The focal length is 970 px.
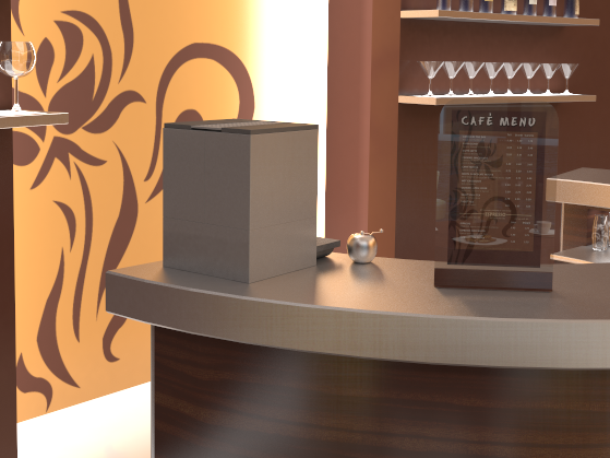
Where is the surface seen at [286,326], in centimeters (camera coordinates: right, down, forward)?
(-4, 20, 201)

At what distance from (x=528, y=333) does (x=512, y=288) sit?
249 millimetres

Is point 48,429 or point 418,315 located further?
point 48,429

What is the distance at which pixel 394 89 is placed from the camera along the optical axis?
15.8 ft

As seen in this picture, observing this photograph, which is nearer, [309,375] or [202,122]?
[309,375]

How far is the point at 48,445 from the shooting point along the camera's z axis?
407 cm

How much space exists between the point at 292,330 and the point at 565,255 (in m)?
2.19

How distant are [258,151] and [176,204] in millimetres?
266

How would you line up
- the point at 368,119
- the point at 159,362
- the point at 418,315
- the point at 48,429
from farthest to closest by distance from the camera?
the point at 368,119
the point at 48,429
the point at 159,362
the point at 418,315

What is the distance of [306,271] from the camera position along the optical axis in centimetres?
228

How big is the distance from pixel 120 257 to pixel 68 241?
312mm

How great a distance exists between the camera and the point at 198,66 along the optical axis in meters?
4.79

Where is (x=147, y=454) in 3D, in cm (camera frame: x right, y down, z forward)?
(-63, 90, 399)

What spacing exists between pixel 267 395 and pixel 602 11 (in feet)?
14.1

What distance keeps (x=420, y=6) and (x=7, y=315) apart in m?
2.63

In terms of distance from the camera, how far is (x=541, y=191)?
210 centimetres

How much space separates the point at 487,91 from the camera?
5.23m

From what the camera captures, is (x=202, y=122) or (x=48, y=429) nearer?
(x=202, y=122)

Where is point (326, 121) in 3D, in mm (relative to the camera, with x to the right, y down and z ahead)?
(139, -681, 6129)

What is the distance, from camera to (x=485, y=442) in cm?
200

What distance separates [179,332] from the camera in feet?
7.26

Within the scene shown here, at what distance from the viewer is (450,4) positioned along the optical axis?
472 cm

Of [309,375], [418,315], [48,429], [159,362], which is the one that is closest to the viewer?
[418,315]
